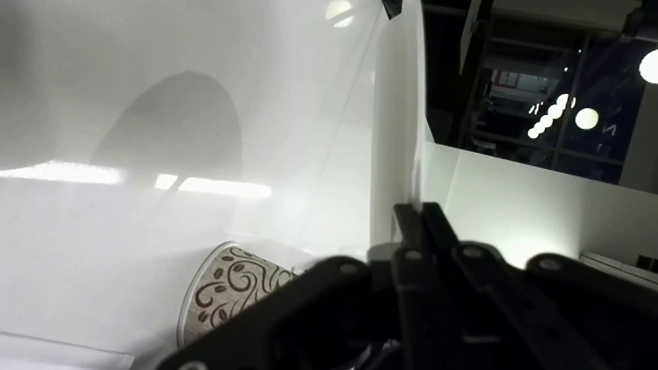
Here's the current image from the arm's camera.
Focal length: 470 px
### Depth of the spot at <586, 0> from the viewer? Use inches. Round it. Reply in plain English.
In this image, the depth of the spot at <586, 0> is roughly 193 in.

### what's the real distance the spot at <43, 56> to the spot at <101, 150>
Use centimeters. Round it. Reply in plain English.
The straight-line distance between the spot at <43, 56> and the spot at <101, 150> is 5 cm.

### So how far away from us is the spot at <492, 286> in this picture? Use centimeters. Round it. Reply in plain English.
The spot at <492, 286> has a depth from the camera of 11 cm.

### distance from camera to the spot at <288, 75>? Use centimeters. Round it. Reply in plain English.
The estimated depth of the spot at <288, 75> from the camera is 38 cm.

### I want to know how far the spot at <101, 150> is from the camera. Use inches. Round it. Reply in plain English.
The distance from the camera to the spot at <101, 150> is 8 in.

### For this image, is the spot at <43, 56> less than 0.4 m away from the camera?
Yes

